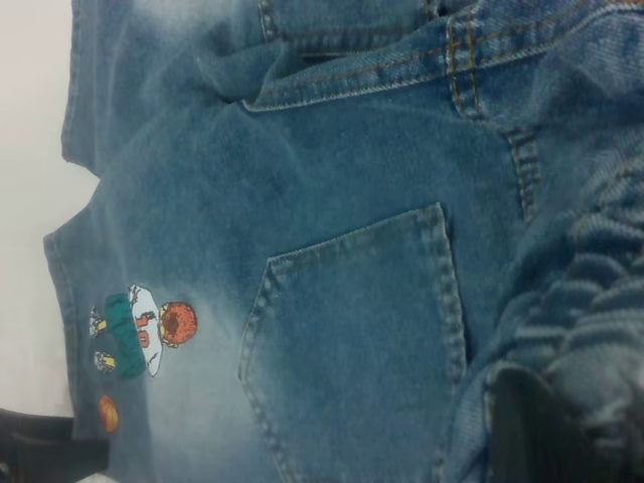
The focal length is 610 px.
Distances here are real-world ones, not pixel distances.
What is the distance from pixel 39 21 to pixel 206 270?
36.6cm

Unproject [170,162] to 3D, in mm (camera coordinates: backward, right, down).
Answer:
(-342, -81, -47)

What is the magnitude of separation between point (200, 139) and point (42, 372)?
0.33 m

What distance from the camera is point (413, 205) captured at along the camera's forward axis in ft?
0.79

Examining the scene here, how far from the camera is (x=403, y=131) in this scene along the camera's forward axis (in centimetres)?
24.4

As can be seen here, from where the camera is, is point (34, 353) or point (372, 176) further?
point (34, 353)

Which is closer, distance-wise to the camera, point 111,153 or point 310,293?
point 310,293

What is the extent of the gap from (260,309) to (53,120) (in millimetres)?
340

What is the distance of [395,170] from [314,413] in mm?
114

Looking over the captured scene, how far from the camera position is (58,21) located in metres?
0.53

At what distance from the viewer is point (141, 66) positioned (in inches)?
15.09

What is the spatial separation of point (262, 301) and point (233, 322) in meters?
0.02

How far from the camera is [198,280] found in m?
0.33

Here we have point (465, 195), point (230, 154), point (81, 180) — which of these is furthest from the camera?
point (81, 180)

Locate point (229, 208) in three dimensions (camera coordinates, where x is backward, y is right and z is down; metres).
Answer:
(-0.312, -0.044, -0.020)

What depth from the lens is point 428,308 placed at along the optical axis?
235mm

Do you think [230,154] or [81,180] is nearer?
[230,154]

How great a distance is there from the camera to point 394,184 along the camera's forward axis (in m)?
0.25

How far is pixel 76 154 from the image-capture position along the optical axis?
49.0cm

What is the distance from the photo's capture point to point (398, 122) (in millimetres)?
245

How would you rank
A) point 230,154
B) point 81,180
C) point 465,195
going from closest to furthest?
point 465,195, point 230,154, point 81,180

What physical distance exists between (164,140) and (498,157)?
0.20 metres

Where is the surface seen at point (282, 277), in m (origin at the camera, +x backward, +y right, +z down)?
(-0.292, -0.016, 0.014)
